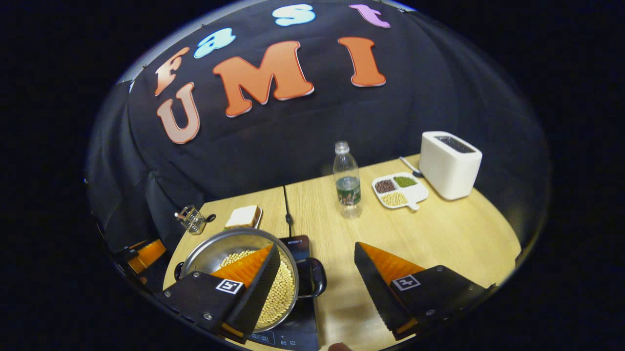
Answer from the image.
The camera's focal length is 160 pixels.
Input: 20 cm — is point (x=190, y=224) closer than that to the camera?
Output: No
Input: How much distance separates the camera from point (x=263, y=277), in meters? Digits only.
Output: 0.088
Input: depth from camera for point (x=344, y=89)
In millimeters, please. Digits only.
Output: 451
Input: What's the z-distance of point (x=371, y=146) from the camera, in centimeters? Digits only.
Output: 58.4
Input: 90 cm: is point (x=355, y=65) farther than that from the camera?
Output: No
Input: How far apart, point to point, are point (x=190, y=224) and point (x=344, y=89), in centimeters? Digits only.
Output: 76.1
